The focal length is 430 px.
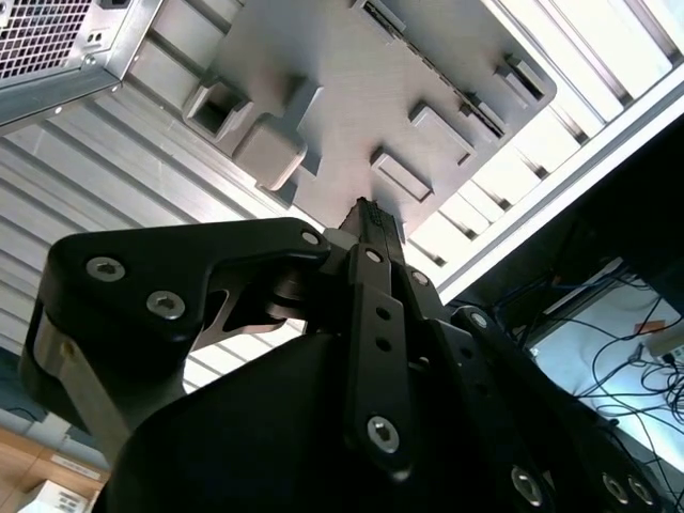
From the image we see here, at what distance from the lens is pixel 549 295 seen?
1.24 metres

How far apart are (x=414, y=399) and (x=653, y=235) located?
122.8cm

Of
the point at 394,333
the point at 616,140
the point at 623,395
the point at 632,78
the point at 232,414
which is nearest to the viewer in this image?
the point at 232,414

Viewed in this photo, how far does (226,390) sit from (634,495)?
7.5 centimetres

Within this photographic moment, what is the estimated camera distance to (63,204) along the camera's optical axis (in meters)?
0.39

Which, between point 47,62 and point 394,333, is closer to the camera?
point 394,333

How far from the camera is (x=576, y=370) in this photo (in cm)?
142.1

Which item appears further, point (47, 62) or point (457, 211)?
point (457, 211)

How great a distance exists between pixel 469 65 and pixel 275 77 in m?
0.14

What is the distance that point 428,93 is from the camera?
1.054 ft

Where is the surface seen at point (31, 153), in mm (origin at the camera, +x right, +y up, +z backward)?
(-270, 87, -365)

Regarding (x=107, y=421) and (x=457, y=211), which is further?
(x=457, y=211)

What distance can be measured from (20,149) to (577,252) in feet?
4.47

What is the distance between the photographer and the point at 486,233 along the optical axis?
15.44 inches

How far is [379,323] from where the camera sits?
0.09 m

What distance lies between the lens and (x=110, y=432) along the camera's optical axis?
0.07 metres

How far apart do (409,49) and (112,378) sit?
0.983 ft

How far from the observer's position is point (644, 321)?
128.2 centimetres

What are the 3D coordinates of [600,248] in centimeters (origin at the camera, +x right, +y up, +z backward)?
(73.6, 1.3, -119.2)

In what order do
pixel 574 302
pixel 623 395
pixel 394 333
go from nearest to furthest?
pixel 394 333
pixel 574 302
pixel 623 395

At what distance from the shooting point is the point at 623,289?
47.87 inches

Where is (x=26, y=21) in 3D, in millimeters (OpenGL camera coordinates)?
(-154, 113, -205)

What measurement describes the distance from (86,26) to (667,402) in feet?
6.09
